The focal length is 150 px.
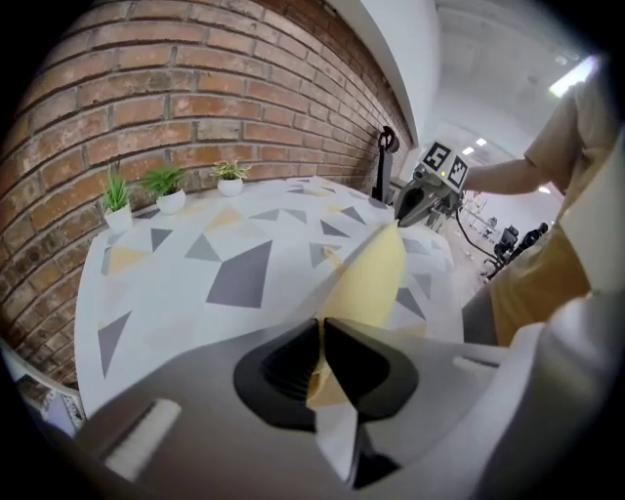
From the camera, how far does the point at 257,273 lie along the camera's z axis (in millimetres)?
175

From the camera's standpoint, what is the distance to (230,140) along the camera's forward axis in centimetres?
29.6

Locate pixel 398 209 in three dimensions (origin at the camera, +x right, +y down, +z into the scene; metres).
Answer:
(0.192, -0.088, 0.299)

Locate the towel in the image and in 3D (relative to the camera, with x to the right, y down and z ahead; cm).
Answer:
(371, 277), at (7.3, 3.7, 17.6)

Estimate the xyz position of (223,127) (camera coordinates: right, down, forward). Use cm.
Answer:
(-22.1, -29.5, 26.1)

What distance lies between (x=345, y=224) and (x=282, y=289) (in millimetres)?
218

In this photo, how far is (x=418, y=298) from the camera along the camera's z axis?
19.1 cm

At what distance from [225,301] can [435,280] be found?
0.339 metres

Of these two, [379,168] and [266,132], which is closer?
[266,132]

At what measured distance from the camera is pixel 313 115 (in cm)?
42.9

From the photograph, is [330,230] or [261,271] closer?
[261,271]

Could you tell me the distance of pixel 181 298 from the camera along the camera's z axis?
0.404 feet

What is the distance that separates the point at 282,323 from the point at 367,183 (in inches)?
52.66

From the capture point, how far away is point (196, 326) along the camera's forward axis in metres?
0.108

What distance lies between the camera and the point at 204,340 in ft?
0.334

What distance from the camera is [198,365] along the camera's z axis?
10.0 cm

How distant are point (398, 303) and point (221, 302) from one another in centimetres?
22.0

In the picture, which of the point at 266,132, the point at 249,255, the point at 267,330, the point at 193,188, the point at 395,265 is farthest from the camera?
the point at 266,132
